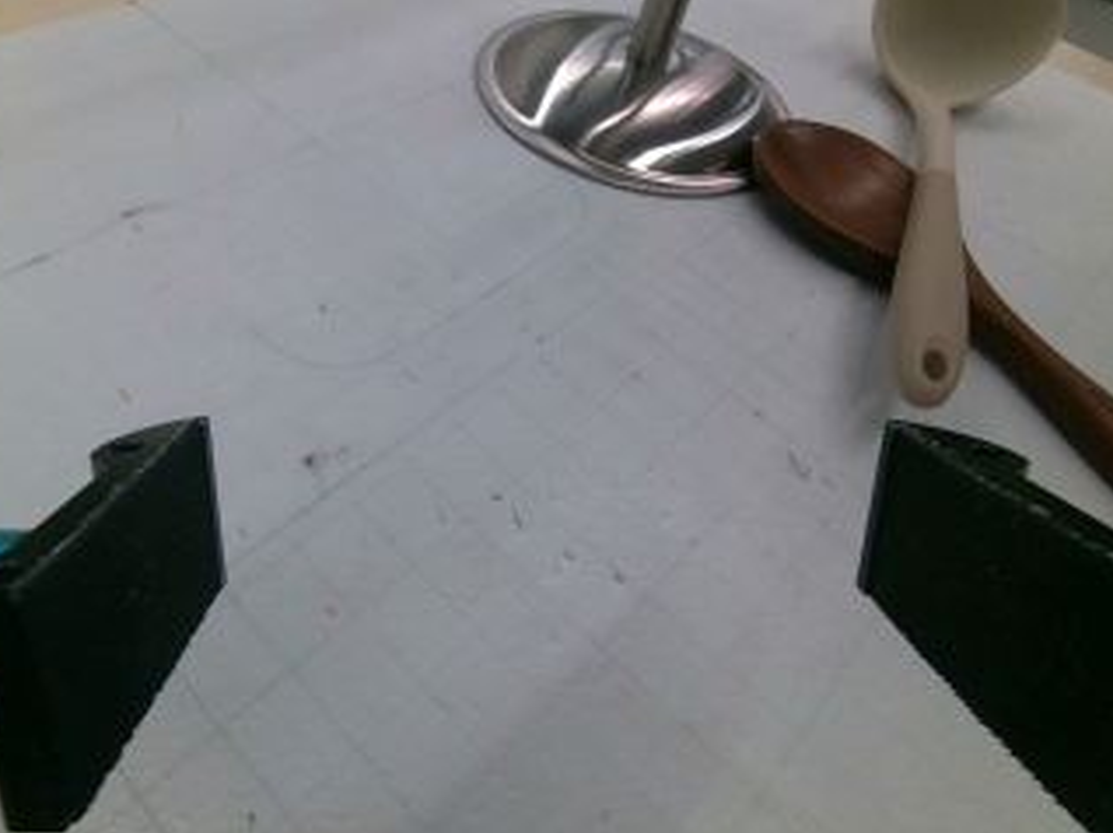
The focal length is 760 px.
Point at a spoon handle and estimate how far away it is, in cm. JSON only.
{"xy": [925, 320], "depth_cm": 23.5}
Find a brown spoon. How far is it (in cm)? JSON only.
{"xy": [834, 180], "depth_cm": 30.7}
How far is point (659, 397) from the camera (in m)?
0.242
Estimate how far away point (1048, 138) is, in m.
0.388
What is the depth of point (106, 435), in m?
0.206
